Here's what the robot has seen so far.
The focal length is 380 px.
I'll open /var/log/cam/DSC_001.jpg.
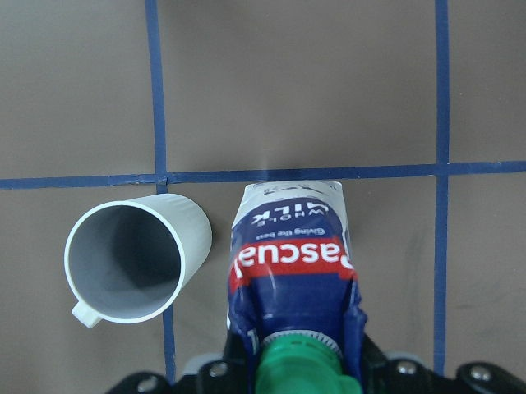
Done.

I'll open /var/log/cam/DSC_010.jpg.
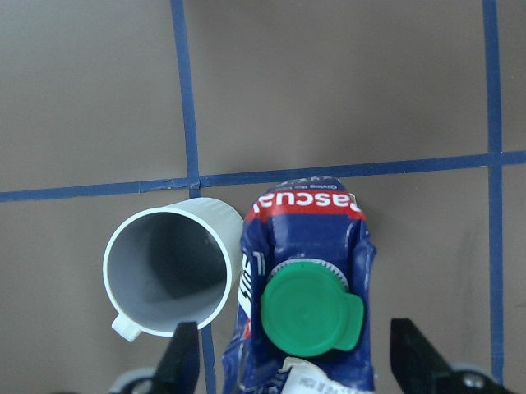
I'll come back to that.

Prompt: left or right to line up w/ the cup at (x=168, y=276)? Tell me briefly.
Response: My answer: left.

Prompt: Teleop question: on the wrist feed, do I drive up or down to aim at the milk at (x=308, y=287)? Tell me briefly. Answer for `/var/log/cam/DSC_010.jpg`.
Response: Up, as the camera sees it.

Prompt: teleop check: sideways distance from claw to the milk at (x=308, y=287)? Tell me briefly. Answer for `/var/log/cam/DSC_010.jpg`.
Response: 0.4 cm right to line up with the milk at (x=308, y=287).

